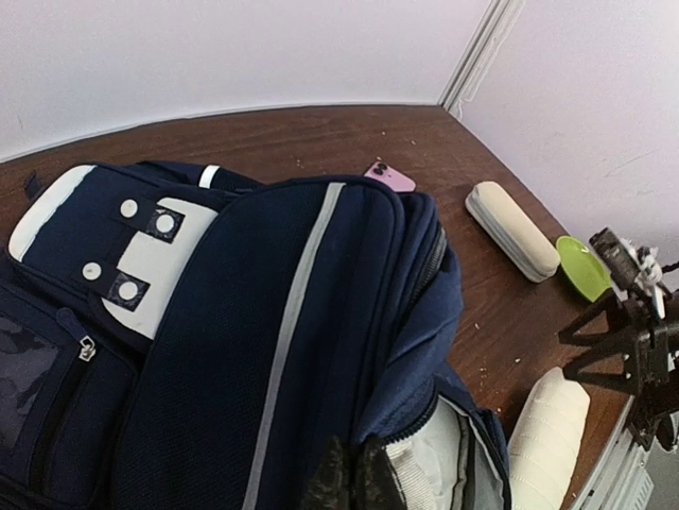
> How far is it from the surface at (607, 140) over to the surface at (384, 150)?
From the surface at (607, 140) to the surface at (384, 150) it is 18.2 in.
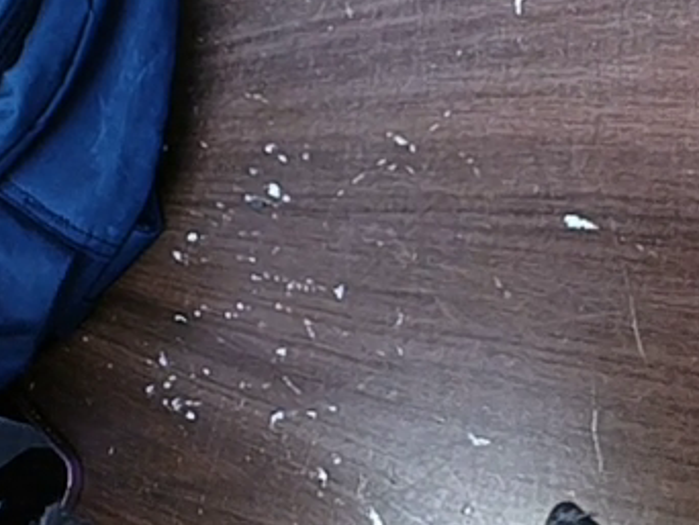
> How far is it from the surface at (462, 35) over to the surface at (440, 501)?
From the surface at (462, 35) to the surface at (440, 501) it is 5.4 in.
